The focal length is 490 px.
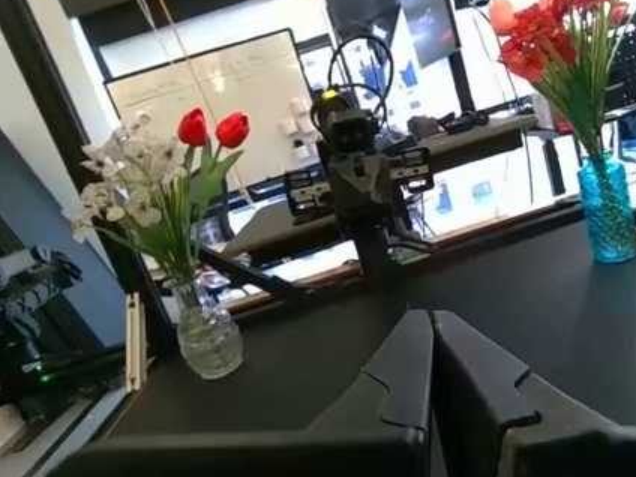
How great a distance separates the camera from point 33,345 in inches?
34.15

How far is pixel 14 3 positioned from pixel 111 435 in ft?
1.857

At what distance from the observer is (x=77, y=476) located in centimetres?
3.6

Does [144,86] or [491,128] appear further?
[144,86]

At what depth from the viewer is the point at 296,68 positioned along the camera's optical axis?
321.6 centimetres

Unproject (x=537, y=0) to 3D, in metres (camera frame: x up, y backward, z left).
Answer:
(0.256, -0.494, -0.235)

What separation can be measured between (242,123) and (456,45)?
2.519ft

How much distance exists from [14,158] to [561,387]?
358.9 cm

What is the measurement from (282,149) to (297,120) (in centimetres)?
21.1

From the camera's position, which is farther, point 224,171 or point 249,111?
point 249,111

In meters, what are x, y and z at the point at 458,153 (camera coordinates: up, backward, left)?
(0.191, -1.064, -0.317)

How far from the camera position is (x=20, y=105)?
329.0cm

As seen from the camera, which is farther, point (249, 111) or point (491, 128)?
point (249, 111)

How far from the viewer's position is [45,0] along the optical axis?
3388 mm

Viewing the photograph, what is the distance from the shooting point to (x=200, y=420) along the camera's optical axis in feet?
1.778

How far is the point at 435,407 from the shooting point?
87 mm

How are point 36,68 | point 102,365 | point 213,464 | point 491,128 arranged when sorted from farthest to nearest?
point 491,128, point 102,365, point 36,68, point 213,464

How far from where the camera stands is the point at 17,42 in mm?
714

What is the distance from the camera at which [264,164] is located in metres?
3.289

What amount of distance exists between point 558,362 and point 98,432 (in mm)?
525

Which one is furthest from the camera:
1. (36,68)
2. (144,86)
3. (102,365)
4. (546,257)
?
(144,86)

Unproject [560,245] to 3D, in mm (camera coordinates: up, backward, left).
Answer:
(-9, -651, -346)

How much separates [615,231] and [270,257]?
29.62 inches
